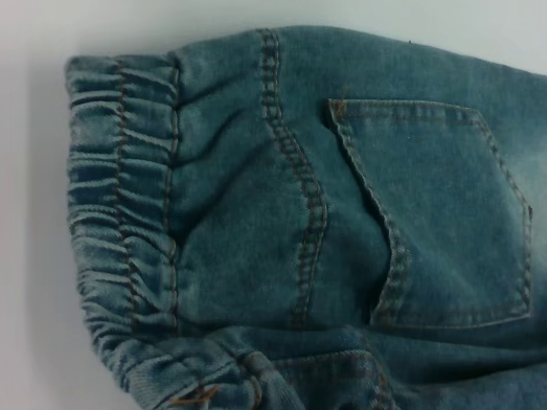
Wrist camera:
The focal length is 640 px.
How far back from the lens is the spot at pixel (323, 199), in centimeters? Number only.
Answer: 27.8
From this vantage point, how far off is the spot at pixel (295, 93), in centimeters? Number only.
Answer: 29.9
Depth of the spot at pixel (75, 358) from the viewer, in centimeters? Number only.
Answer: 22.5
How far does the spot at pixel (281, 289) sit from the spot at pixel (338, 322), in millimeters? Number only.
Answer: 34
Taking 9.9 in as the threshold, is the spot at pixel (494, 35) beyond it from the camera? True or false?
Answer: True
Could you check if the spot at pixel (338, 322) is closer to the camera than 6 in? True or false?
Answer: False
